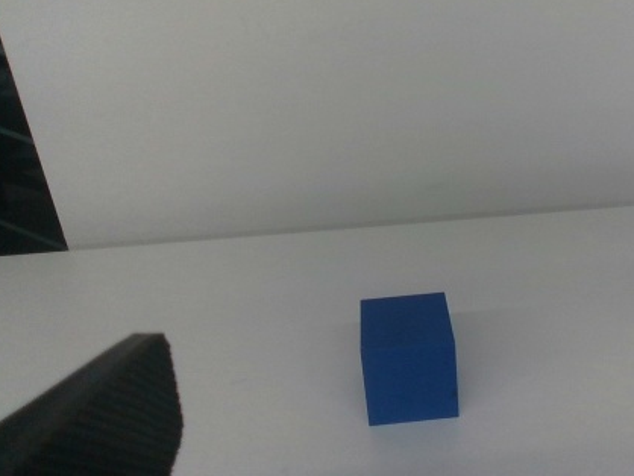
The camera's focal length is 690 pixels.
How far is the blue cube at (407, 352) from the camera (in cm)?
37.2
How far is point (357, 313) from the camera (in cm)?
47.3
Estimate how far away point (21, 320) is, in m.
0.484
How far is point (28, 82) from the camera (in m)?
0.557
